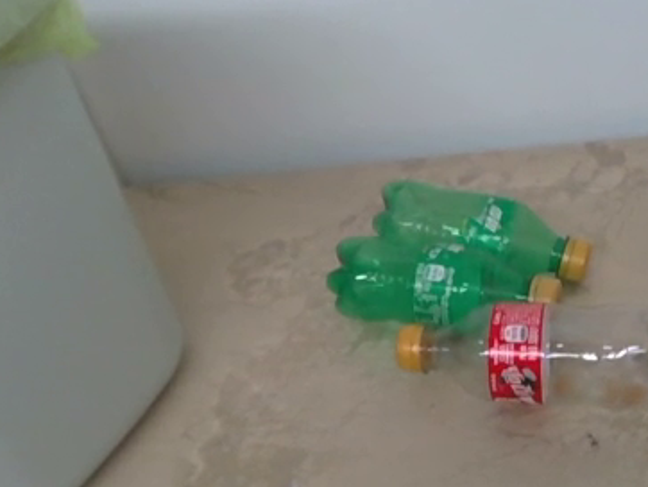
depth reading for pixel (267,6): 649 mm
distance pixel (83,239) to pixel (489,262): 257 mm
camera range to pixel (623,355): 389 mm
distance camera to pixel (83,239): 423 mm
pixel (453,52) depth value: 632 mm
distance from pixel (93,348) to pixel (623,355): 315 mm
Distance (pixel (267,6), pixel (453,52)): 172 mm
